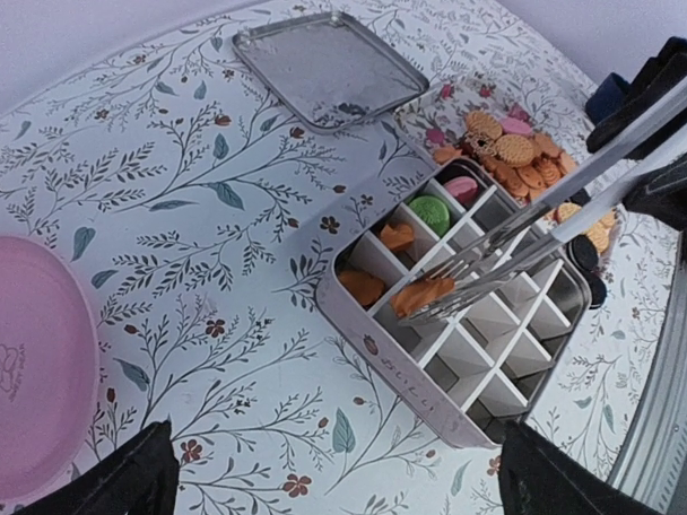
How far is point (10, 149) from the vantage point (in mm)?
272

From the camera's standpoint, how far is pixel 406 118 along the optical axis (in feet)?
1.317

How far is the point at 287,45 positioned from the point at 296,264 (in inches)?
11.29

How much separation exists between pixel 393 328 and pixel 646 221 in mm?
488

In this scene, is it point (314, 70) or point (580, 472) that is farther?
point (314, 70)

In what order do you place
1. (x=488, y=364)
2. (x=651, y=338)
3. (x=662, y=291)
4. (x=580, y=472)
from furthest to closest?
1. (x=662, y=291)
2. (x=651, y=338)
3. (x=488, y=364)
4. (x=580, y=472)

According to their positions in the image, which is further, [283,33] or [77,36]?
[283,33]

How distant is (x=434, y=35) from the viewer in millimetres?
517

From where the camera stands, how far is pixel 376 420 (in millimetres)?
266

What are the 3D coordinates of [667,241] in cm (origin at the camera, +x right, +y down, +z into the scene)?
(53.0, -2.5, 47.7)

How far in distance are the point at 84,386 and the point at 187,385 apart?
74 mm

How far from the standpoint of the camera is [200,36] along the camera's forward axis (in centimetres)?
39.3

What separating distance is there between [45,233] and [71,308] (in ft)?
0.270

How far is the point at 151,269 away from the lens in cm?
27.0

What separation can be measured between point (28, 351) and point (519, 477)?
0.305m

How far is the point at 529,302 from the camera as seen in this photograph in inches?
11.55

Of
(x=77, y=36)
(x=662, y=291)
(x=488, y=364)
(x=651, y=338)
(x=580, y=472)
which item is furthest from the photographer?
(x=662, y=291)

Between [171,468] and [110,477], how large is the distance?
0.093 feet

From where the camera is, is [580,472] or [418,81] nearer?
[580,472]

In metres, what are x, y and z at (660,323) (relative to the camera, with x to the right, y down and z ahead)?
(0.428, 0.090, 0.394)

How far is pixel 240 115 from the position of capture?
0.353 m

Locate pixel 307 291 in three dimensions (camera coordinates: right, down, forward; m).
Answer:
(-0.027, 0.027, 0.295)

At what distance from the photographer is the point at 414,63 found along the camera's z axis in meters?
0.464
